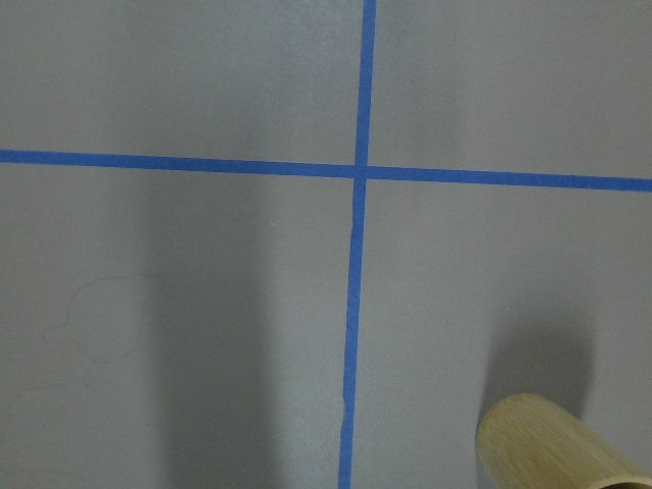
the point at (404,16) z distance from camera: 36.6 cm
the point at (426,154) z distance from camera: 37.1 cm
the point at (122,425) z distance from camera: 37.9 cm
